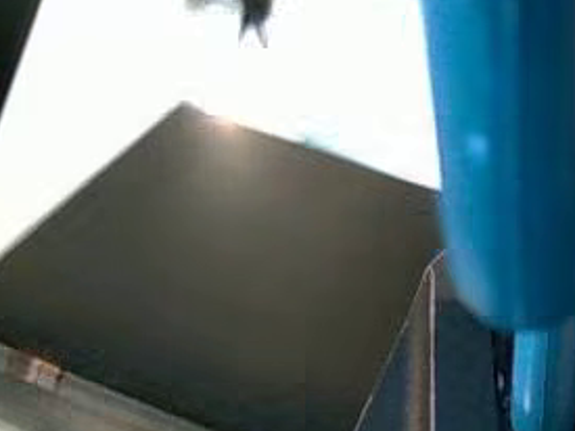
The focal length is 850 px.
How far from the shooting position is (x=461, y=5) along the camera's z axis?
1.92 inches

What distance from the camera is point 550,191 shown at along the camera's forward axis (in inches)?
2.07

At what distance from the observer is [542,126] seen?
0.050 metres

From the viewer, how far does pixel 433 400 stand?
0.071 meters

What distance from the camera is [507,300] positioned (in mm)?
61

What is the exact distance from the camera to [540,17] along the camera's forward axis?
1.85 inches

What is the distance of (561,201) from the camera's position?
0.174 feet

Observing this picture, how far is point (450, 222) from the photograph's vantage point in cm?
6.0

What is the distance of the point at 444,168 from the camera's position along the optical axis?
0.184 ft
